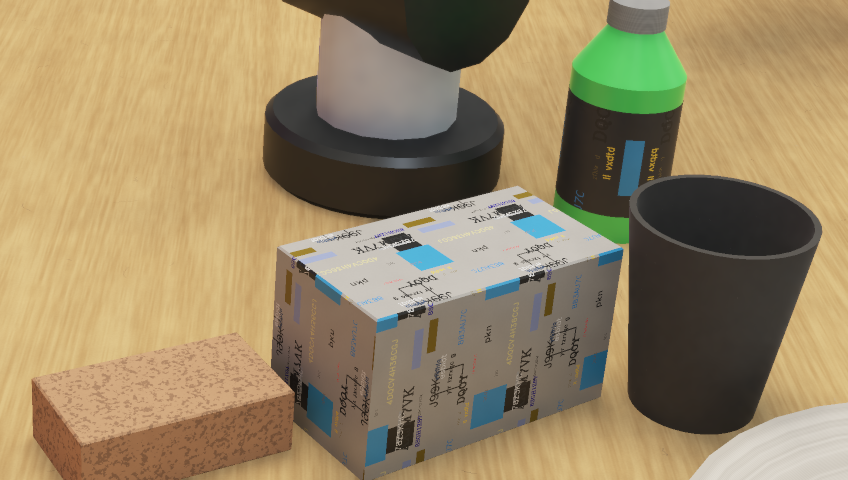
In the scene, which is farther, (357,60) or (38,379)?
(357,60)

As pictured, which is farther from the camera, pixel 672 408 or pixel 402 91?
pixel 402 91

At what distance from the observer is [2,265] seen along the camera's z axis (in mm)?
779

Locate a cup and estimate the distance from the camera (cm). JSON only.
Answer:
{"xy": [709, 298], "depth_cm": 66.1}

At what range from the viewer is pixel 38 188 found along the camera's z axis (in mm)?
855

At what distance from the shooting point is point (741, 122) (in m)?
1.021

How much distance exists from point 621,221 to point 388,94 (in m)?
0.136

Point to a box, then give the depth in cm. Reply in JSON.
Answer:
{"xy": [163, 413], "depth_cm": 62.8}

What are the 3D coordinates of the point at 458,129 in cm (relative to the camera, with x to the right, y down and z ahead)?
(1.8, -5.9, 88.2)

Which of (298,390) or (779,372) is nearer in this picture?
(298,390)

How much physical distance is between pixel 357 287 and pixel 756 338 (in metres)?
0.167

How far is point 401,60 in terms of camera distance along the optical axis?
2.766 feet

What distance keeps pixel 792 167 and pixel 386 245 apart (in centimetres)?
37.7

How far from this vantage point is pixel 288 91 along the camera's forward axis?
91.0cm

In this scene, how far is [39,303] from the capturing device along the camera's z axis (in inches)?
29.53

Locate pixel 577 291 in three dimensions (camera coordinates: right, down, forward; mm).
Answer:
(63, 21, 679)

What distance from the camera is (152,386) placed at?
2.113 feet

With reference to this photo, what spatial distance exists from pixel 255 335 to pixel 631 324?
0.168 m

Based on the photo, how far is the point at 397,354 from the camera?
0.628m
